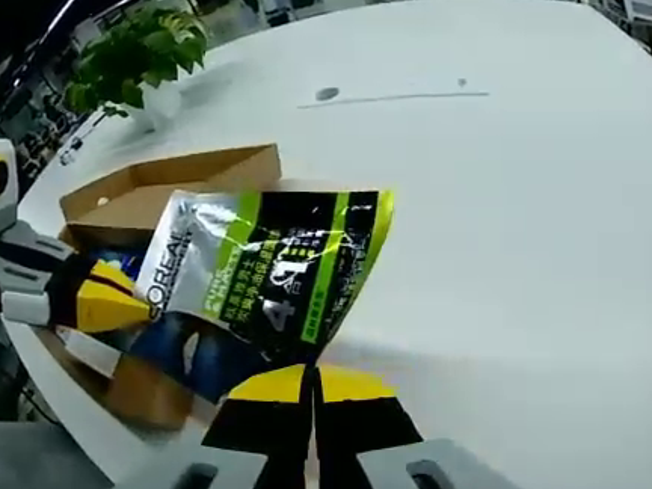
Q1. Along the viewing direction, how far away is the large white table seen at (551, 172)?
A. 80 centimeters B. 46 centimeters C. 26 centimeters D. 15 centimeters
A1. C. 26 centimeters

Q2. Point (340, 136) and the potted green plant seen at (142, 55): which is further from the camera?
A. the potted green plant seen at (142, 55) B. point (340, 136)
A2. A. the potted green plant seen at (142, 55)

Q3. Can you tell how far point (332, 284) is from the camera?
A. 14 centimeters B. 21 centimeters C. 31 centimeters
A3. A. 14 centimeters

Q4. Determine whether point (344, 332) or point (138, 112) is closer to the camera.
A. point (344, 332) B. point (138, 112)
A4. A. point (344, 332)

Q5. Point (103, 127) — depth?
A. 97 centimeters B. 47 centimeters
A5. A. 97 centimeters

